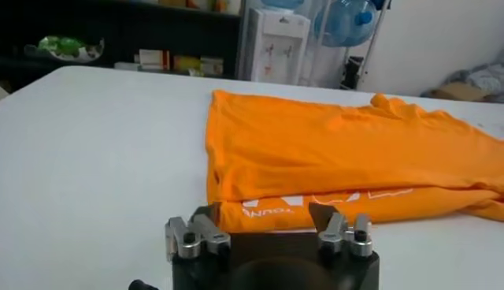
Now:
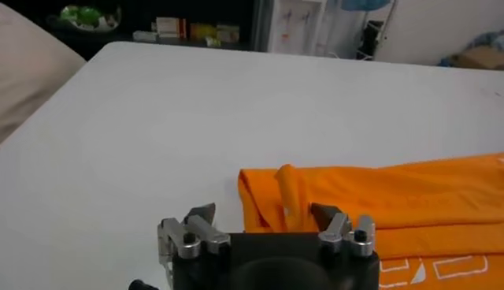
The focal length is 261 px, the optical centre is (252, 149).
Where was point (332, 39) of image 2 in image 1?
[315, 72]
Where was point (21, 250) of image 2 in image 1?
out of view
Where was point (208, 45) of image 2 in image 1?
[190, 75]
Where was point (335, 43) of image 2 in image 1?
[318, 77]
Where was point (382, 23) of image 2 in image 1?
[362, 58]
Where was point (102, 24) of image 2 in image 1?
[83, 55]
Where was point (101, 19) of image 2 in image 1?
[81, 49]
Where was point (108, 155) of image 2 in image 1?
[6, 198]
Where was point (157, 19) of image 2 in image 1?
[141, 51]
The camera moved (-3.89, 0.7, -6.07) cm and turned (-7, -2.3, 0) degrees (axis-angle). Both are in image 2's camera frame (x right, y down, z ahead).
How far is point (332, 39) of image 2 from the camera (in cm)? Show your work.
Match in image 1: (315, 72)
Lens distortion: small
Without the rotation = (315, 72) rotated by (7, 2.3, 0) degrees = (329, 35)
Disparity in y = 35 - 39 = -4 px, too small to triangulate
Estimated depth ~ 185.4 cm
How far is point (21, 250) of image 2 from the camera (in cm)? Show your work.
Match in image 1: out of view, so can't triangulate
Estimated depth ~ 20.5 cm
